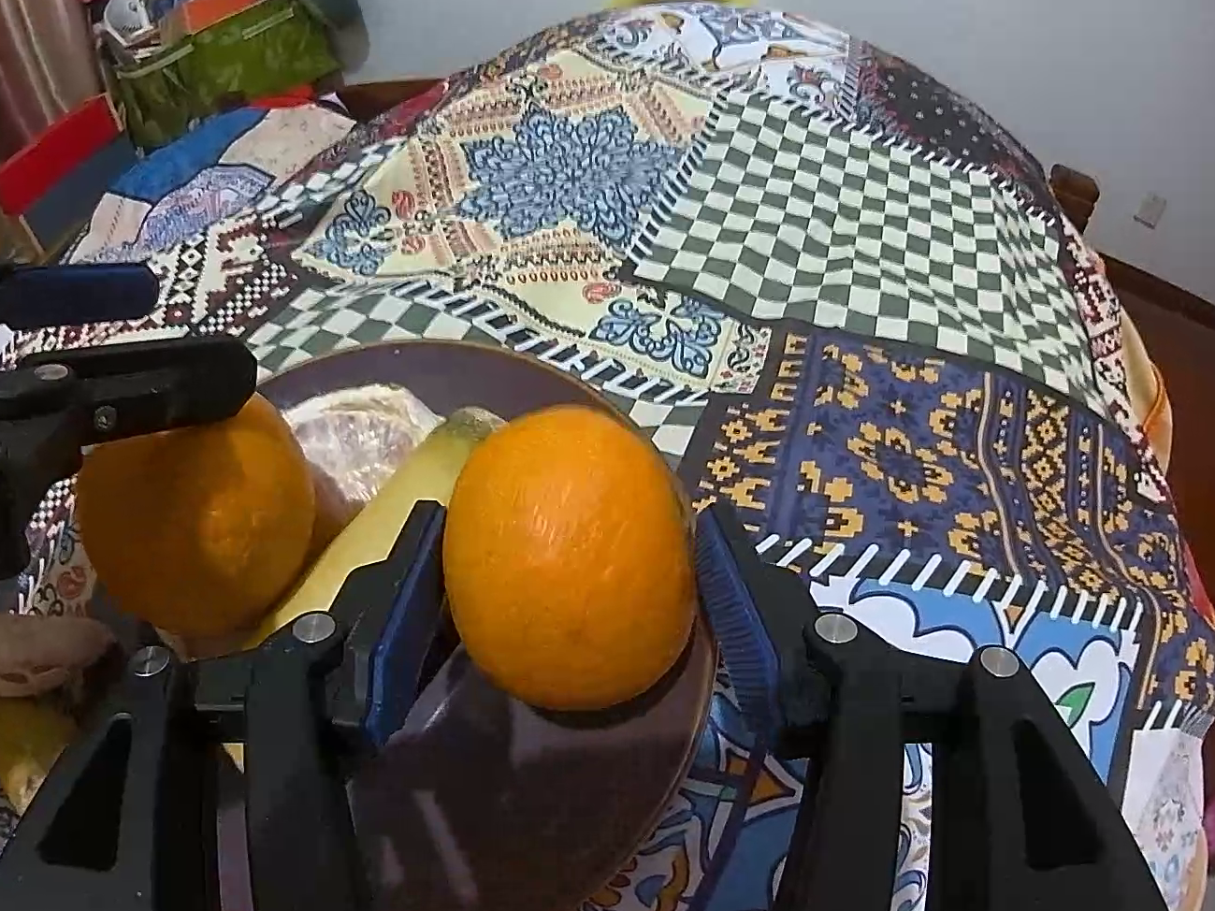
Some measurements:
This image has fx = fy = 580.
Input: State whether the patchwork cloth @ (859, 334) lies to the right or left of the brown plate @ (490, 815) as seen in the image.
Output: right
Input: Horizontal position check: is the large orange @ (568, 536) right or left of the patchwork cloth @ (859, 334) in the image?
Output: left
Input: depth check: moving the patchwork cloth @ (859, 334) to the brown plate @ (490, 815), does it go closer to the camera or farther from it?
Output: closer
Input: Compared to the brown plate @ (490, 815), which way vertically is the large orange @ (568, 536) in the image, down or up?
Output: up
Input: Image question: is the patchwork cloth @ (859, 334) up or down from the brown plate @ (490, 815)?
Output: up
Input: Is the large orange @ (568, 536) supposed to come closer to the camera or go farther from the camera to get to the patchwork cloth @ (859, 334)?
Output: farther
